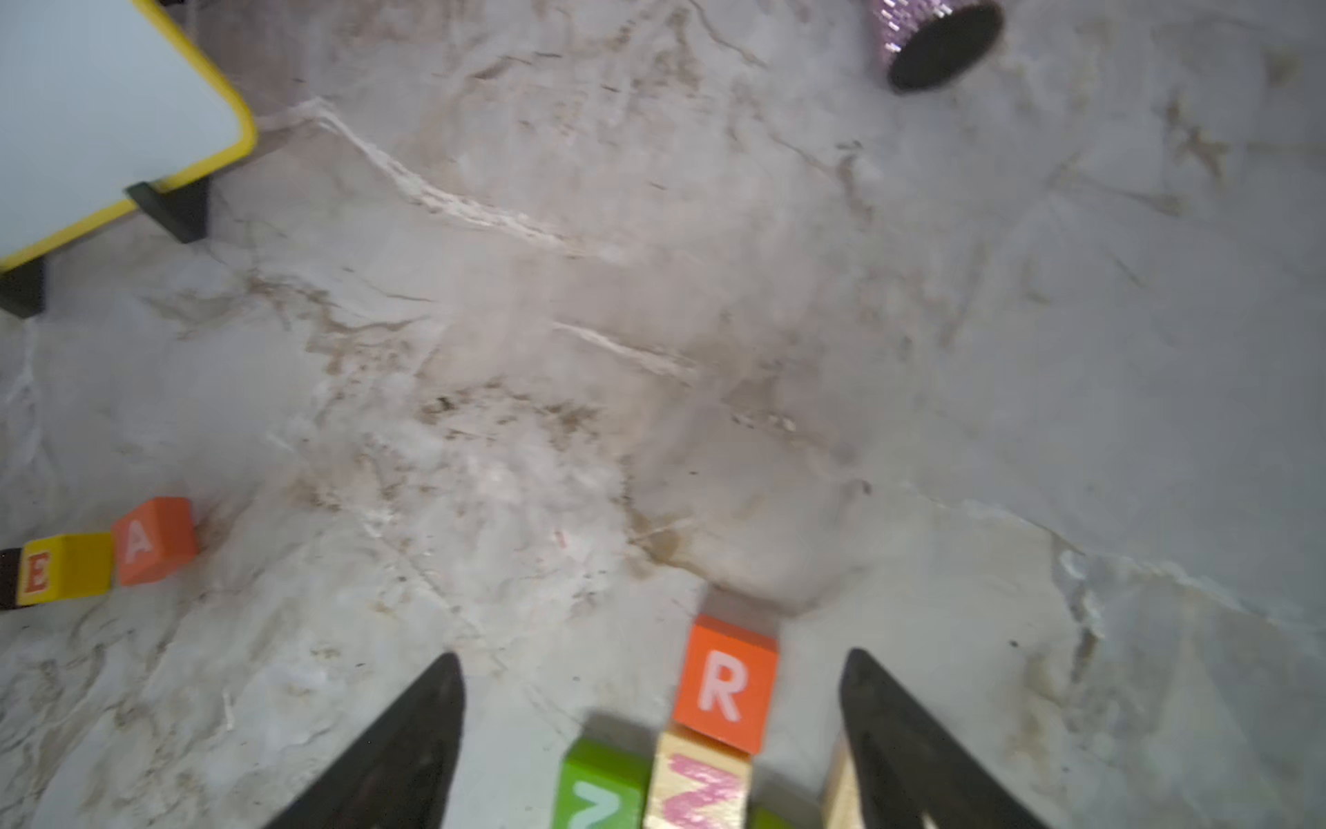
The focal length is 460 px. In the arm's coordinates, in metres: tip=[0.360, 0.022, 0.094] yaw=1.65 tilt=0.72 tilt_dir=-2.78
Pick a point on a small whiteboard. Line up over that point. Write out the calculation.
Small whiteboard: at (121, 110)
Going straight down, the gripper lands at: (704, 614)
Gap right in the picture ≈ -0.268 m
Gap up in the picture ≈ 0.207 m
Picture right, in the arm's axes = (cos(yaw), sin(yaw)) = (cos(1.65), sin(1.65)) = (-0.079, 0.997)
Picture up, in the arm's axes = (-sin(yaw), cos(yaw)) = (-0.997, -0.079)
Move = gap right · picture right + gap up · picture up = -0.268 · (-0.079, 0.997) + 0.207 · (-0.997, -0.079) = (-0.185, -0.284) m
Goal = tip + move = (0.360, 0.022) + (-0.185, -0.284) = (0.175, -0.262) m
Length of the move = √((-0.185)² + (-0.284)²) = 0.339 m
Lined up already (within 0.02 m)? 0.339 ≥ 0.02, so no
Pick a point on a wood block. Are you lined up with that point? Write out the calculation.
Wood block: at (702, 772)
Going straight down, the gripper lands at: (704, 614)
Gap right in the picture ≈ -0.001 m
Gap up in the picture ≈ -0.044 m
Picture right, in the arm's axes = (cos(yaw), sin(yaw)) = (cos(1.65), sin(1.65)) = (-0.079, 0.997)
Picture up, in the arm's axes = (-sin(yaw), cos(yaw)) = (-0.997, -0.079)
Move = gap right · picture right + gap up · picture up = -0.001 · (-0.079, 0.997) + (-0.044) · (-0.997, -0.079) = (0.044, 0.002) m
Goal = tip + move = (0.360, 0.022) + (0.044, 0.002) = (0.404, 0.024) m
Length of the move = √(0.044² + 0.002²) = 0.044 m
Lined up (within 0.02 m)? 0.044 ≥ 0.02, so no
